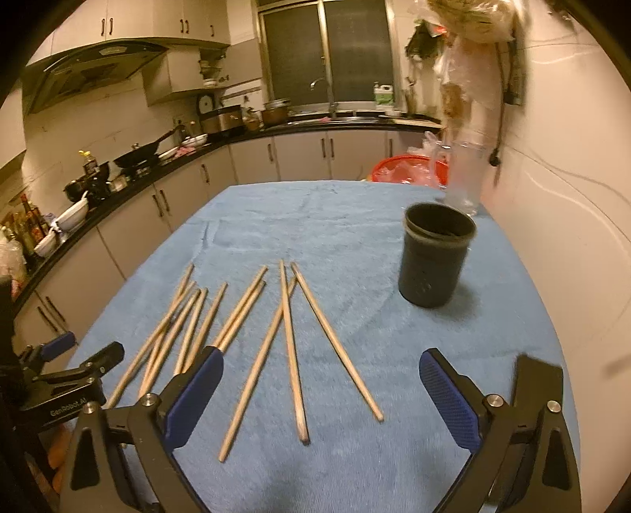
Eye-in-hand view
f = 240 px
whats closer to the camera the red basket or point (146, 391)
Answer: point (146, 391)
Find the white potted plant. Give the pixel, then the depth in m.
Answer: not found
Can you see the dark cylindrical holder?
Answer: yes
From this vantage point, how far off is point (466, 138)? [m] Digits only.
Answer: 0.736
